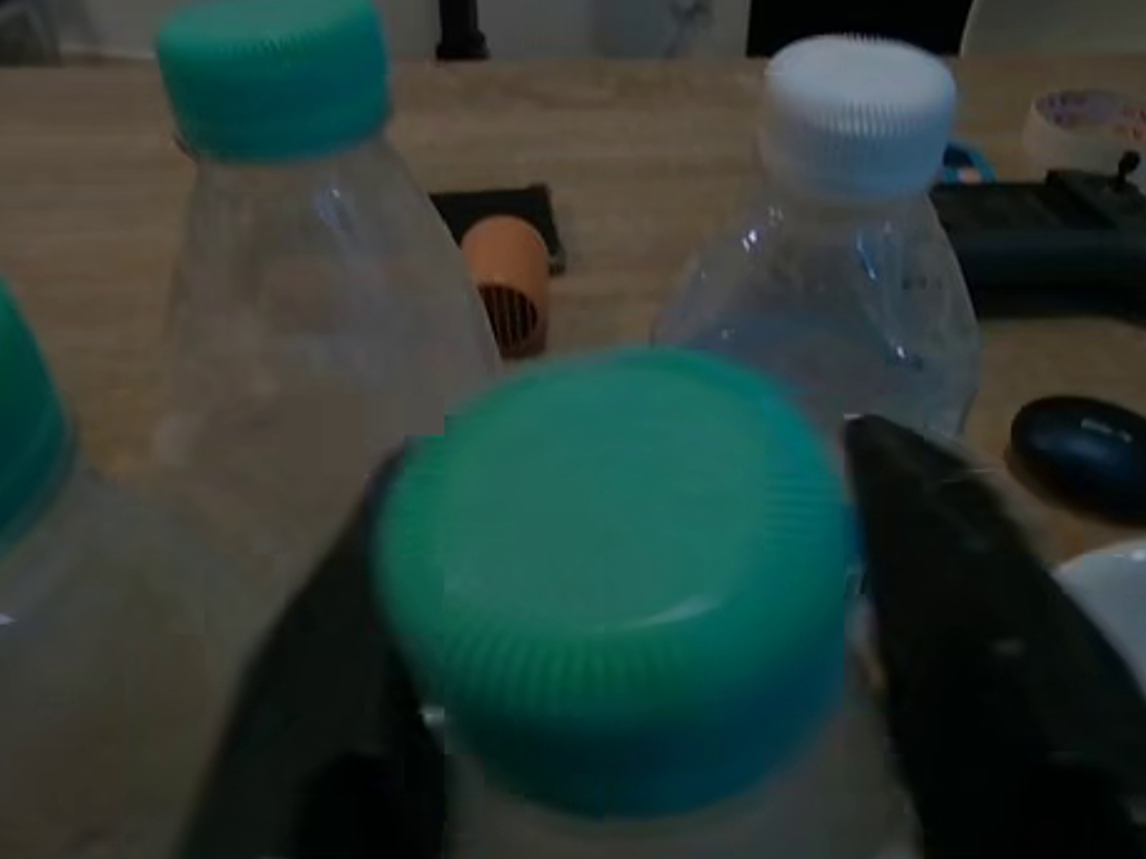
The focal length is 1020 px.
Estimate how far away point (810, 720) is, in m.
0.072
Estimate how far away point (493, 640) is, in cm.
6.6
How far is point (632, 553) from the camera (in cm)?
6.9
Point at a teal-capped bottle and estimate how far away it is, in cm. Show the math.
Location: (617, 553)
Opposite edges: (438, 702), (844, 635)
Apparent size = sqrt((844 - 438)^2 + (702 - 635)^2) = 411 px
Real size ≈ 2.8 cm
Distance = focal length * real size / apparent size = 1020 * 2.8 / 411 = 6.9 cm
